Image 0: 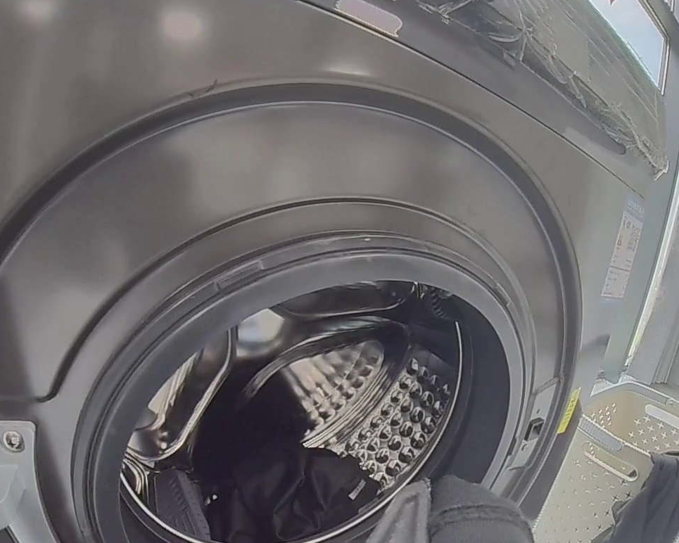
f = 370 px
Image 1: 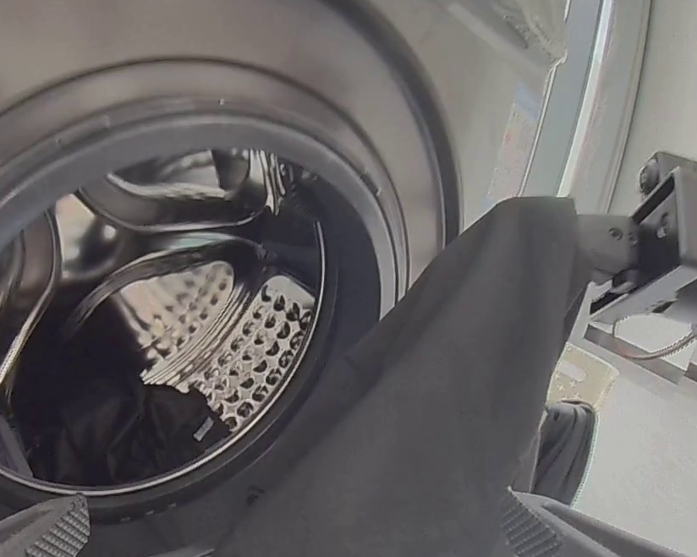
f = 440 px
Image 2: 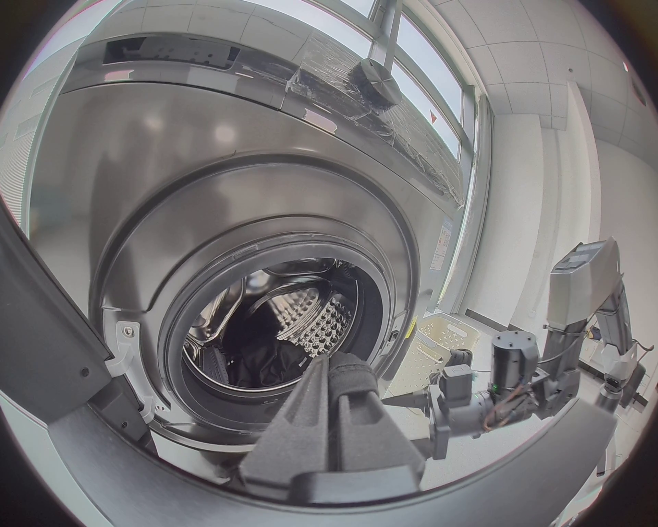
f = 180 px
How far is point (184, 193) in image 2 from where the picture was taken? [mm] about 100 millimeters
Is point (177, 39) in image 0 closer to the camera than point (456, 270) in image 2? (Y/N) Y
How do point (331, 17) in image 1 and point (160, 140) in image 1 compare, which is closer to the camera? point (160, 140) in image 1
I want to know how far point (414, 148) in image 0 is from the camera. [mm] about 179 millimeters
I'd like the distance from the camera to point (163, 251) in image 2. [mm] about 103 millimeters
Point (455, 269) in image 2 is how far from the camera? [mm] about 1806 millimeters
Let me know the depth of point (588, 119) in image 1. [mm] about 1977 millimeters
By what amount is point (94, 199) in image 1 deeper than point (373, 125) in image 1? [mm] about 146 millimeters
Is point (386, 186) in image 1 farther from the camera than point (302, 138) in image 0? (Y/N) Y
